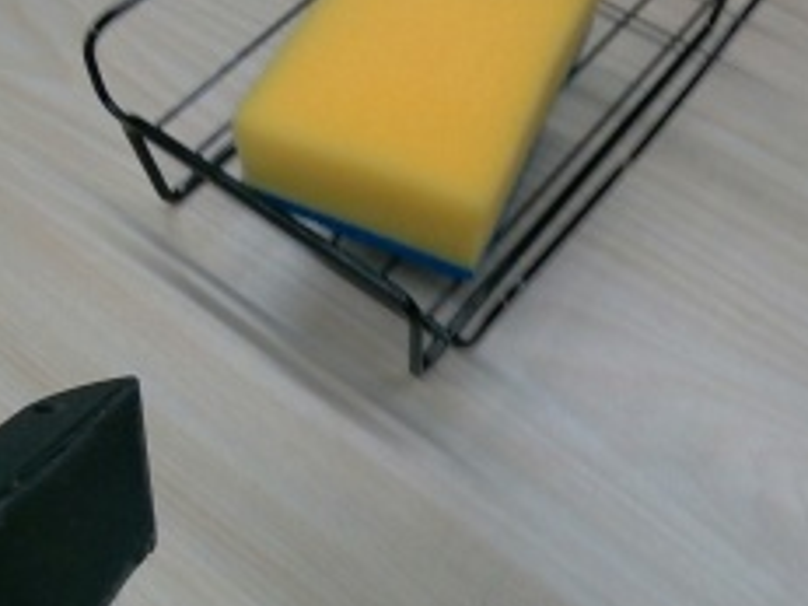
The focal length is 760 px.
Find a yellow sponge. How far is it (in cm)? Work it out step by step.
Pixel: (393, 110)
Endpoints: (313, 9), (545, 117)
Span in the image = sqrt((545 - 313)^2 + (117 - 9)^2) = 256 px
True span: about 7.0 cm
Depth = focal length * true span / span in the image = 760 * 7.0 / 256 = 20.8 cm
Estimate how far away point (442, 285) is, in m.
0.249
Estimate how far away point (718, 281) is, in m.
0.254
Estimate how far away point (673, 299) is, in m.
0.250
